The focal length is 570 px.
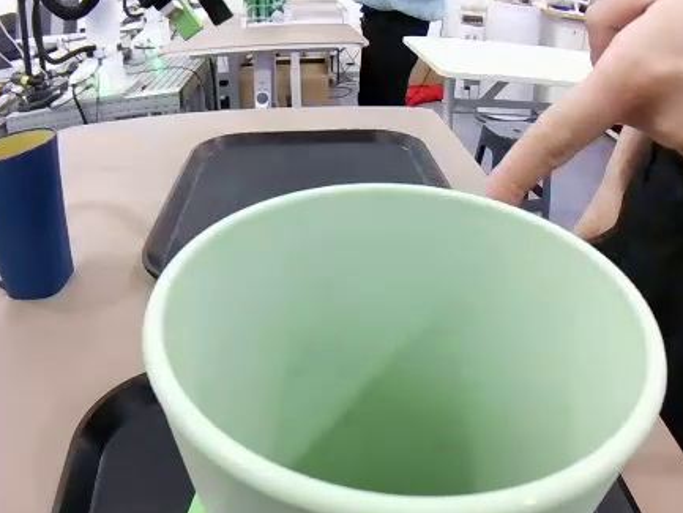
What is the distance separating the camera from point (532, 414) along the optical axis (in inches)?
4.42

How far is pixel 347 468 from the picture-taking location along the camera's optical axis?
145 millimetres

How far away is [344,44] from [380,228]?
155.8 centimetres

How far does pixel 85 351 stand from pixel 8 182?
0.130 meters

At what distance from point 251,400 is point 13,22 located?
4.311 meters

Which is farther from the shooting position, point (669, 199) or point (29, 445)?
point (669, 199)

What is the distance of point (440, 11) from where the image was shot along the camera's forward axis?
5.884 ft

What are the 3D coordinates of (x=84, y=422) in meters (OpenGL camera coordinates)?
(-0.137, -0.084, -0.271)

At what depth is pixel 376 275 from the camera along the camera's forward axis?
12.2cm

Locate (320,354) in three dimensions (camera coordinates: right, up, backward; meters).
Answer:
(-0.005, -0.022, -0.128)

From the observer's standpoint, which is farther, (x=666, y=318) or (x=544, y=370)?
(x=666, y=318)

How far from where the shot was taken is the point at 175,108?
5.349ft

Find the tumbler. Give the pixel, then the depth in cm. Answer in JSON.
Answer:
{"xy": [399, 398], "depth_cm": 13.5}

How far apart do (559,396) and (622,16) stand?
18.3cm

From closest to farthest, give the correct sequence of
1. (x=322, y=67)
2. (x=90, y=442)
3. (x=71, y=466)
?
1. (x=71, y=466)
2. (x=90, y=442)
3. (x=322, y=67)

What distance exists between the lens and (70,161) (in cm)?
67.8

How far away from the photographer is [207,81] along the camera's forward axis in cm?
211.7

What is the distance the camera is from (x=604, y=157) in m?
3.381
